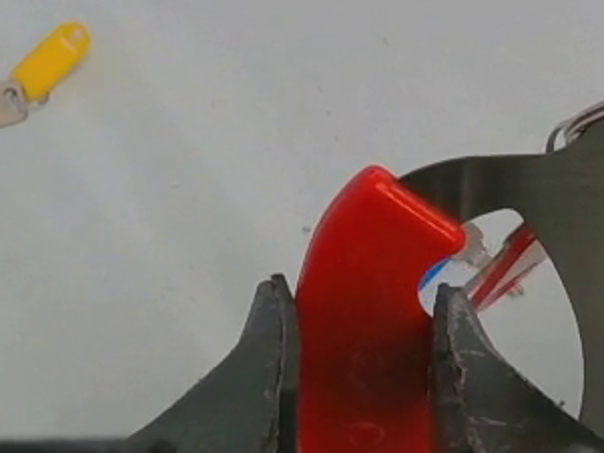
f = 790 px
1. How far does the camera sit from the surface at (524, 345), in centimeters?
37.4
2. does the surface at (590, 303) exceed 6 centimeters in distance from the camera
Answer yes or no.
Yes.
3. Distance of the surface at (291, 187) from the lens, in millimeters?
400
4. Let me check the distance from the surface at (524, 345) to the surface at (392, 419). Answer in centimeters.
30.6
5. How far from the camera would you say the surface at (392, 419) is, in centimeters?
8.7
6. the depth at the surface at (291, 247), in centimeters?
38.4
